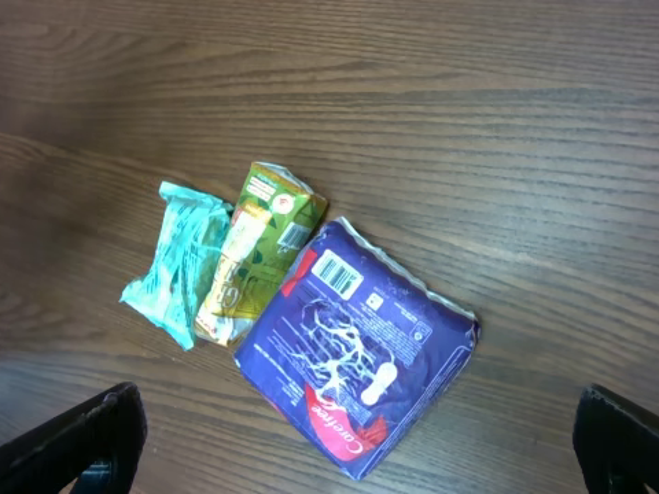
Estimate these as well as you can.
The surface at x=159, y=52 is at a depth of 43.3 centimeters.
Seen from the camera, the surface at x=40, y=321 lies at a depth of 46.9 centimeters.
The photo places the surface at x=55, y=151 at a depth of 47.6 centimeters.
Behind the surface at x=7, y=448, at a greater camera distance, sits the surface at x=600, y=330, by 21.1 centimeters.
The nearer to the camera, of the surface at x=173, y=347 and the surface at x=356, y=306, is the surface at x=356, y=306.
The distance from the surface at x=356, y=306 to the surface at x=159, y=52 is 32.3 centimeters.
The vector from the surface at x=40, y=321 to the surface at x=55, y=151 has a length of 17.6 centimeters.
